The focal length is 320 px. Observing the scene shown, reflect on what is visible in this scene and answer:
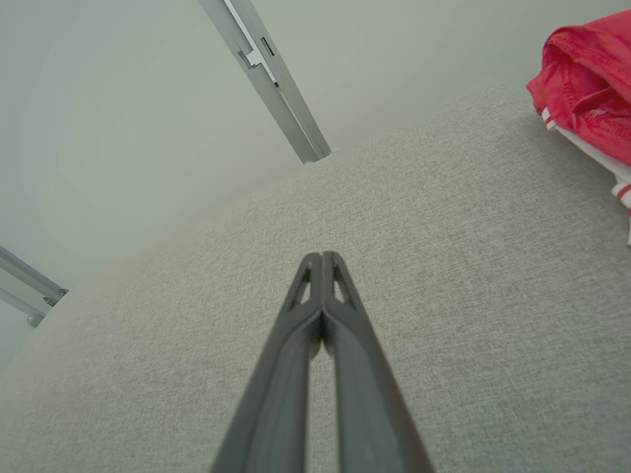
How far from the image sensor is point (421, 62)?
605mm

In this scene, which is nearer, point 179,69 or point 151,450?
point 151,450

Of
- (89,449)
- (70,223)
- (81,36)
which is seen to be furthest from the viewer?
(70,223)

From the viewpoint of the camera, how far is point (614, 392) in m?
0.13

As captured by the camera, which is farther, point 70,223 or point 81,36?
point 70,223

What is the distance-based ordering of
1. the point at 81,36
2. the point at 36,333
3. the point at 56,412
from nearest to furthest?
the point at 56,412
the point at 36,333
the point at 81,36

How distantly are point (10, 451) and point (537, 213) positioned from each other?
525 mm

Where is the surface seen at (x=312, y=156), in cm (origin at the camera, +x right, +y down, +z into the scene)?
(-0.6, -18.6, 74.9)

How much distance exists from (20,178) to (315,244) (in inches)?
37.27

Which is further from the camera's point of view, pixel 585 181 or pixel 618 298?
pixel 585 181

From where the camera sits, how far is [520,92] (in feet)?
1.02

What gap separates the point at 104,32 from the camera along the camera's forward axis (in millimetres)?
593

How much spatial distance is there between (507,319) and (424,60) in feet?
1.91

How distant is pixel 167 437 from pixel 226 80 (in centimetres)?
63.0

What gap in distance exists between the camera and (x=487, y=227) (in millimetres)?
213

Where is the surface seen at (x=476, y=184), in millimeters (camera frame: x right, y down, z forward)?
(122, -39, 245)

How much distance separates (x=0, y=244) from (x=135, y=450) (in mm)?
1135

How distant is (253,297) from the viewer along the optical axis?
10.96 inches

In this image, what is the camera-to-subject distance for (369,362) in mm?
67

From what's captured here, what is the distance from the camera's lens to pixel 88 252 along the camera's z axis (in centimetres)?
98.1

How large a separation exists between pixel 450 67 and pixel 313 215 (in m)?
0.49

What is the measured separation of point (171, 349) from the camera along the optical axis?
28.4 centimetres

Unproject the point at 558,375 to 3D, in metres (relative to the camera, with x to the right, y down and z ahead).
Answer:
(0.109, 0.062, 0.144)
